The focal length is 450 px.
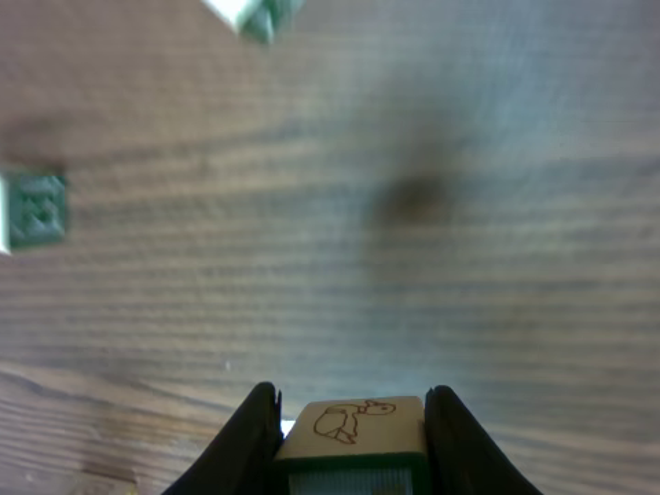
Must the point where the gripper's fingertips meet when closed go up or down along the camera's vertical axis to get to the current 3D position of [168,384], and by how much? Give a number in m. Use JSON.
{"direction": "down", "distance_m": 0.028}

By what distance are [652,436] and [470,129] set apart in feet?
0.465

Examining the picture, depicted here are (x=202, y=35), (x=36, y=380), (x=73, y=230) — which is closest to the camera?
(x=202, y=35)

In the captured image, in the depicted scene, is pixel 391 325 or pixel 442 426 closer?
pixel 442 426

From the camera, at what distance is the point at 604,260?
157mm

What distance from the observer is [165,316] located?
20.3 cm

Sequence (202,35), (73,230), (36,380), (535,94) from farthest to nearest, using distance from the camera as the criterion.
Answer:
1. (36,380)
2. (73,230)
3. (202,35)
4. (535,94)

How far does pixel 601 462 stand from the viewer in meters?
0.173

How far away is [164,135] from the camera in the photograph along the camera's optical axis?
185 mm

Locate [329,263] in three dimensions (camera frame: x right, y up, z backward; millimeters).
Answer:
(0, -6, -181)

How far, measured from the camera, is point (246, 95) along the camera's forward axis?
6.85 inches

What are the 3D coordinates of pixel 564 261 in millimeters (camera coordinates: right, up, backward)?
(88, -5, -160)

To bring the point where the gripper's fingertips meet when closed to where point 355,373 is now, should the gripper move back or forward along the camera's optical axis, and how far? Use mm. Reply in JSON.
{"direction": "forward", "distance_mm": 94}

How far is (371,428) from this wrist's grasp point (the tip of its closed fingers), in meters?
0.010

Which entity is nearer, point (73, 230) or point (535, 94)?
point (535, 94)

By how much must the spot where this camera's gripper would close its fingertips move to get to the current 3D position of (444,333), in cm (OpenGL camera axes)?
(3.8, 0.0, -8.2)

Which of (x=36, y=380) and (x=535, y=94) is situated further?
(x=36, y=380)

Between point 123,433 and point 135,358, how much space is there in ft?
0.137

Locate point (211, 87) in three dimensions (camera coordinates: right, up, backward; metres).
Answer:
(-0.045, 0.062, -0.176)

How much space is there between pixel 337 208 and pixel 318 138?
28 mm

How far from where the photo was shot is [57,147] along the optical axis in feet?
0.645

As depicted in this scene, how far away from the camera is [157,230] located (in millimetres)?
195

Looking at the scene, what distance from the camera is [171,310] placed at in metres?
0.201

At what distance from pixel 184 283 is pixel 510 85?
152 millimetres

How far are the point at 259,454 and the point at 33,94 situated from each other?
0.623ft

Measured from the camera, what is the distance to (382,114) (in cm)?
16.4

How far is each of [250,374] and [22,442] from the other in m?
0.132
